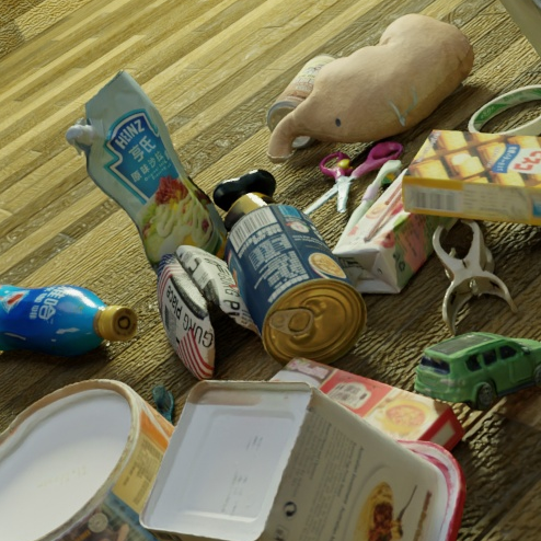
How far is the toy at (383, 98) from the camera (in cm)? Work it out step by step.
Opposite edges: (267, 155), (467, 37)
Actual span across the line of sight ≈ 23.0 cm
Apparent span = √((467 - 267)² + (155 - 37)²) = 232 px
Focal length ≈ 1000 px
Distance = focal length × actual span / apparent span = 1000 × 23.0 / 232 = 99.1 cm
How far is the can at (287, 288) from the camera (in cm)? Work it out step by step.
Opposite edges: (248, 193), (332, 362)
Actual span across the line of sight ≈ 13.7 cm
Apparent span = √((332 - 248)² + (362 - 193)²) = 189 px
Distance = focal length × actual span / apparent span = 1000 × 13.7 / 189 = 72.5 cm
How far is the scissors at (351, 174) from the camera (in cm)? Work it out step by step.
Opposite edges: (380, 141), (307, 214)
Actual span across the line of sight ≈ 9.5 cm
Apparent span = √((380 - 307)² + (214 - 141)²) = 103 px
Distance = focal length × actual span / apparent span = 1000 × 9.5 / 103 = 92.2 cm
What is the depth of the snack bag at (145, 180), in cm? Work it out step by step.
Opposite edges: (110, 79), (218, 254)
Actual span across the line of sight ≈ 18.2 cm
Apparent span = √((218 - 110)² + (254 - 79)²) = 206 px
Distance = focal length × actual span / apparent span = 1000 × 18.2 / 206 = 88.3 cm
